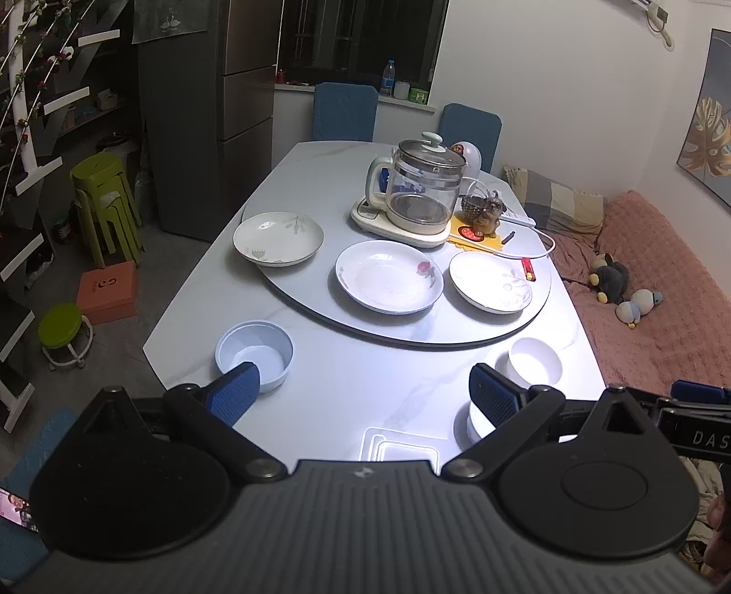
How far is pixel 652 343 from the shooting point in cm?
117.8

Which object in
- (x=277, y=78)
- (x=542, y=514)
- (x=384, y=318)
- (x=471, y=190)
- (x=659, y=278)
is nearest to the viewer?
(x=542, y=514)

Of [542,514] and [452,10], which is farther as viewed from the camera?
[452,10]

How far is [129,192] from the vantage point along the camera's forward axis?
148.4cm

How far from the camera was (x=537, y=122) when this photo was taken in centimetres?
171.7

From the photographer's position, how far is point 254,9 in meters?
1.212

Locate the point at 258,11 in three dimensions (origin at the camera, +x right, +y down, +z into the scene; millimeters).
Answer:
(-545, -1386, 1253)

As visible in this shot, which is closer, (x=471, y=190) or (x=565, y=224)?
(x=471, y=190)

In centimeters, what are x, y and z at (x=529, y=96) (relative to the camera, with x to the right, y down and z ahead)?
(95.6, -111.4, 163.1)

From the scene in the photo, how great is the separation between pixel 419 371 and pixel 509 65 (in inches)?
73.45

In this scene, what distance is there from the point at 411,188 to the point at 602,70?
6.099 ft

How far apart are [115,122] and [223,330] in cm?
247.8

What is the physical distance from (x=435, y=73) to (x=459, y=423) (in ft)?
6.152

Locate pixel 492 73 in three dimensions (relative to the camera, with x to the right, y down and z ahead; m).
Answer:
(0.720, -1.219, 1.599)

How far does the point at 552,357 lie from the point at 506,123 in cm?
170.1

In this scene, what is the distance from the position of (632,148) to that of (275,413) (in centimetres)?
246.7

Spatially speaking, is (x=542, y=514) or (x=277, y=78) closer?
(x=542, y=514)

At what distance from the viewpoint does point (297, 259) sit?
646 mm

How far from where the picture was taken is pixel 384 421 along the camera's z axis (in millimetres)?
473

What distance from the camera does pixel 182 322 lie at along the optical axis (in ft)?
1.804

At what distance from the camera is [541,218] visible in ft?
5.975

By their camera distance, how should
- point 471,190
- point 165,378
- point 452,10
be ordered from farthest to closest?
point 452,10 > point 471,190 > point 165,378

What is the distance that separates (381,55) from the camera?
1684mm
